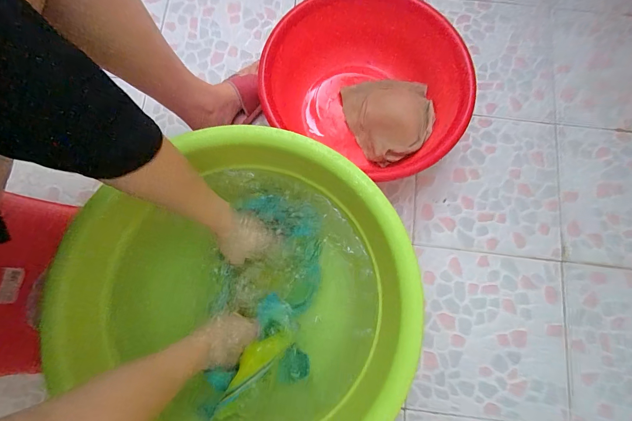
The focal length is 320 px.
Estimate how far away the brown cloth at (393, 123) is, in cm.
67.3
